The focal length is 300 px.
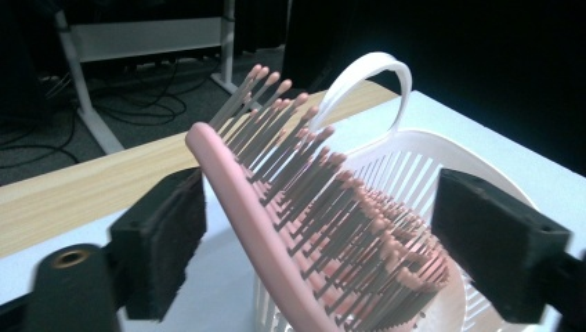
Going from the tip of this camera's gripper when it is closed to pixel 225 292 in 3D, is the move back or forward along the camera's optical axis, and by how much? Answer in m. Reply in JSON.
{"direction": "forward", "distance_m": 0.091}

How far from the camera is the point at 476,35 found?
0.89 metres

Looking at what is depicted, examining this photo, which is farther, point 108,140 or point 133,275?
point 108,140

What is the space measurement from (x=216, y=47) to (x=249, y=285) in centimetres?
199.8

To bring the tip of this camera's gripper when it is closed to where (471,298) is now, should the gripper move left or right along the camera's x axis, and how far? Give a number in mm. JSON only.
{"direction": "right", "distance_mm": 104}

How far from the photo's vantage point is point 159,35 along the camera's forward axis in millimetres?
1418

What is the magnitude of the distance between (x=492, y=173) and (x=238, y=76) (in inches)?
73.03

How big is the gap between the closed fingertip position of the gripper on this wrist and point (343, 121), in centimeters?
31.1

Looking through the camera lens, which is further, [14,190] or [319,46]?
[319,46]

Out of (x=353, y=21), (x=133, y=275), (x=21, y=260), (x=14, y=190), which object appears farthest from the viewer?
(x=353, y=21)

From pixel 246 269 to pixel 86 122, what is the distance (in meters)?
1.40

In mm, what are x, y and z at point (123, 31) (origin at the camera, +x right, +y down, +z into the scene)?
(-746, -594, 1309)

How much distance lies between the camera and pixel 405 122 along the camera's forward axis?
1.438ft

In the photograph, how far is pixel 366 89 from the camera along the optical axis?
1.726ft

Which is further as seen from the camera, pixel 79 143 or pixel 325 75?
pixel 325 75

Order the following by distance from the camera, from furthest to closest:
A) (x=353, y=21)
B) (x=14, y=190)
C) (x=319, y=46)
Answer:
(x=319, y=46), (x=353, y=21), (x=14, y=190)

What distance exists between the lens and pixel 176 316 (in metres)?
0.19

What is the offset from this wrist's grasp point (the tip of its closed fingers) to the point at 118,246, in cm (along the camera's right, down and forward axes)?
(-4.5, 0.9, -5.2)

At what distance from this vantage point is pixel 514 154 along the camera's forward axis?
0.42 metres

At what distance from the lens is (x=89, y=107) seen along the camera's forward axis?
1.34m

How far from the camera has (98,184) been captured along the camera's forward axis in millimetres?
280

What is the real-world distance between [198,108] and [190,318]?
148.5 cm

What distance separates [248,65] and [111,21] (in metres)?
0.90

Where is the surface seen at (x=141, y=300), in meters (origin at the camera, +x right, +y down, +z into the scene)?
(-0.033, 0.029, 0.064)

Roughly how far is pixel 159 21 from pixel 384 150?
151.2cm

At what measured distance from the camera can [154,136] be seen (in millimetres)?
1338

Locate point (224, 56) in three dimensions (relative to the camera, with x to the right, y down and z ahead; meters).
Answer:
(-0.376, -0.603, 1.638)
